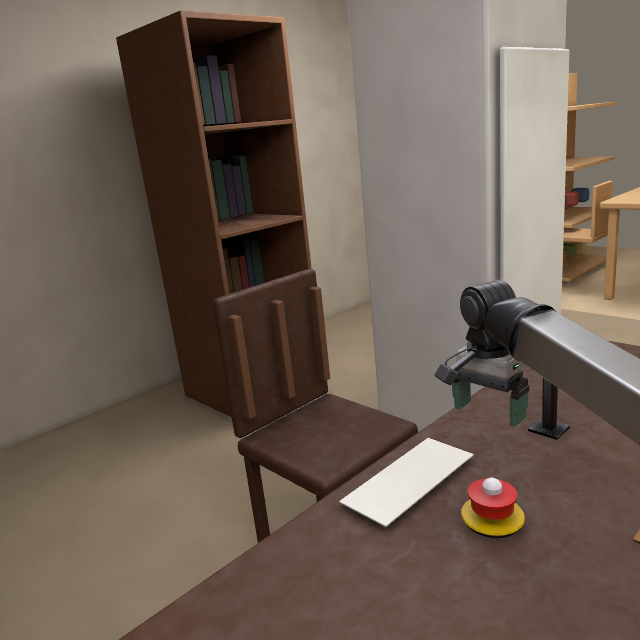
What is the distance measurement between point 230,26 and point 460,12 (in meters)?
1.319

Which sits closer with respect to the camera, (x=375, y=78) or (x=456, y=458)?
(x=456, y=458)

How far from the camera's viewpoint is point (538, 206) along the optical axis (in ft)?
7.237

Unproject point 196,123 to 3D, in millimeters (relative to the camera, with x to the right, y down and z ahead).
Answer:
(-562, -894, 2604)

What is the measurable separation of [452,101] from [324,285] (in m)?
2.685

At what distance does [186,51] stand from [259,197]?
984 millimetres

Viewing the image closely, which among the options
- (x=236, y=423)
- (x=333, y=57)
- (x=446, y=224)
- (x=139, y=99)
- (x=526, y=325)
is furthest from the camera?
(x=333, y=57)

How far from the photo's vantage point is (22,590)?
2.055m

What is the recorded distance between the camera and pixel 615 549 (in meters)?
0.957

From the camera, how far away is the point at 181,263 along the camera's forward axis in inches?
120.84

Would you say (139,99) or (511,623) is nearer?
(511,623)

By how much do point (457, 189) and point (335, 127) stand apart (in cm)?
257.0

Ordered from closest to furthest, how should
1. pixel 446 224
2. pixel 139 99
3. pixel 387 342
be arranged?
pixel 446 224, pixel 387 342, pixel 139 99

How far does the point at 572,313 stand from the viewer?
164.94 inches

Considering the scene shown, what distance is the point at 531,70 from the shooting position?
2.008 meters

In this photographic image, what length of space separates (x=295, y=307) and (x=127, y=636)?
4.206 ft

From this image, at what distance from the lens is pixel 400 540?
103.0 cm

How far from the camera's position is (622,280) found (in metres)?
4.821

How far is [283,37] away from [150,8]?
0.965 meters

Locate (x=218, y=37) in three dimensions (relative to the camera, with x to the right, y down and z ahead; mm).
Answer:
(-536, -1492, 3024)

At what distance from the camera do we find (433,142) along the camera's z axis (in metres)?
2.099

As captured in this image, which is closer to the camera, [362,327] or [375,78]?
[375,78]

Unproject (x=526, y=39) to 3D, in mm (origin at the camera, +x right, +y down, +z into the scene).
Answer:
(728, -989, 2019)
